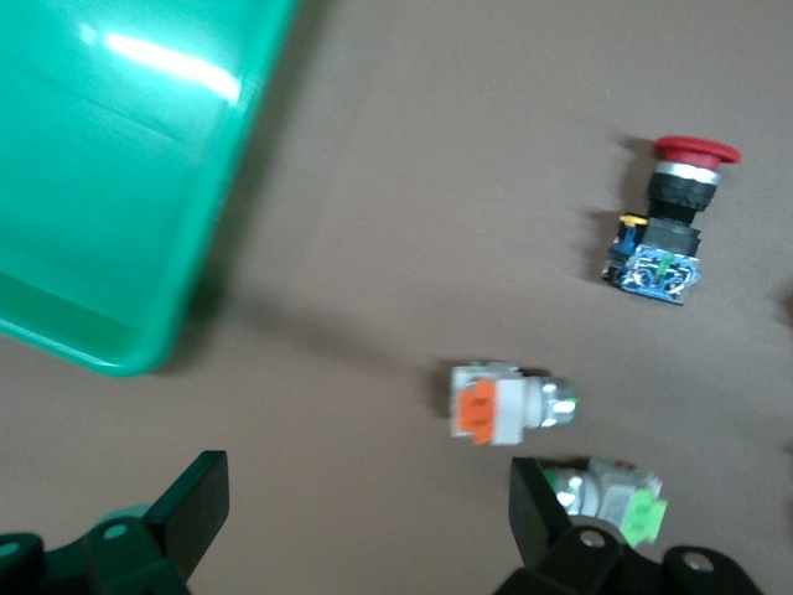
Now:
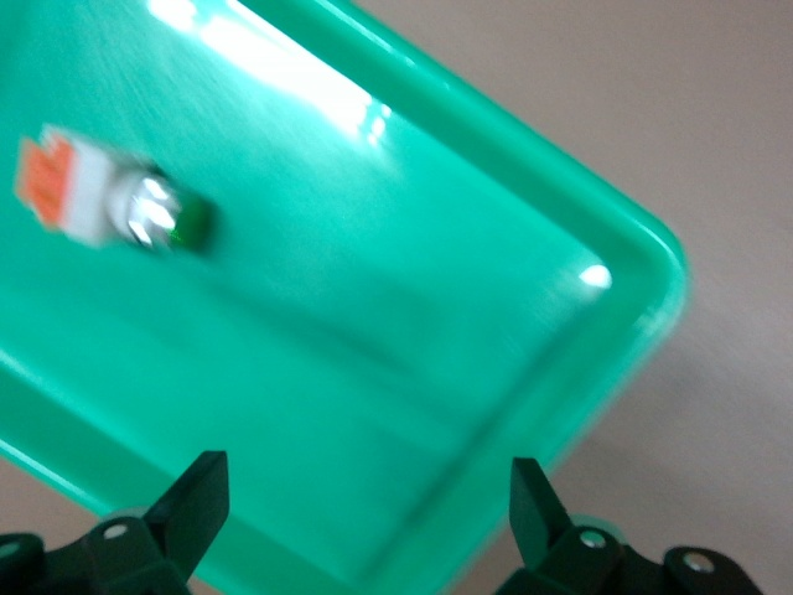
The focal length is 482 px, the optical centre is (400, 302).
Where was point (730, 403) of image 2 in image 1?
[416, 61]
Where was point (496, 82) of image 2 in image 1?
out of view
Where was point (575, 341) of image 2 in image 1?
[259, 23]
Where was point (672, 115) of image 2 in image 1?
out of view
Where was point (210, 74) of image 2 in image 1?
out of view
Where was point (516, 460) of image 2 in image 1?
on the gripper
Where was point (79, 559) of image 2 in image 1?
on the gripper
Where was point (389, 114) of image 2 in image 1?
out of view
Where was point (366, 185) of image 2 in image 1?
out of view
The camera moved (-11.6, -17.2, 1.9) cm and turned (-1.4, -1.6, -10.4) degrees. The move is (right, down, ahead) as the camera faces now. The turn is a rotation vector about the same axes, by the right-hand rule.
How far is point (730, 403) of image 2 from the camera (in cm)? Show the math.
Match in image 1: (416, 61)
Lens distortion: small
Without the rotation = (416, 61) rotated by (1.4, 1.6, 10.4) degrees = (475, 54)
Parallax in y = 54 − 403 = -349 px
Pixels from centre = 54 − 302 = -248 px
Depth = (focal length × move down − pixels from centre × move ahead) ÷ parallax = (482 × (-17.2) − (-248) × 1.9) ÷ (-349) = (-8290.4 − (-471.2)) ÷ (-349) = -7819.2 ÷ (-349) = 22.4 cm
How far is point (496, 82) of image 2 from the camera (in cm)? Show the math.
Match in image 1: out of view, so can't triangulate
Estimated depth ≈ 19.8 cm
